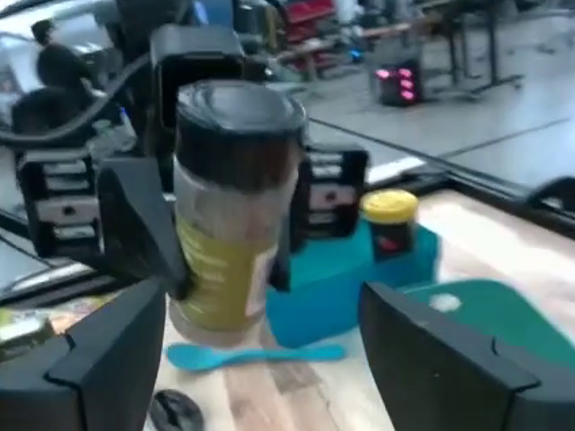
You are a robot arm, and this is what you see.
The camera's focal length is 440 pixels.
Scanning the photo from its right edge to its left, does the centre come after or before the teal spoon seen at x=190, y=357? before
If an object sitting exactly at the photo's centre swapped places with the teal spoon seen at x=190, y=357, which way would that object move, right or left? left
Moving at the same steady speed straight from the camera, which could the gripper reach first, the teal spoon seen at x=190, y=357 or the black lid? the black lid
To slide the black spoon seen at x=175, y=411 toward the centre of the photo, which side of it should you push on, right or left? left
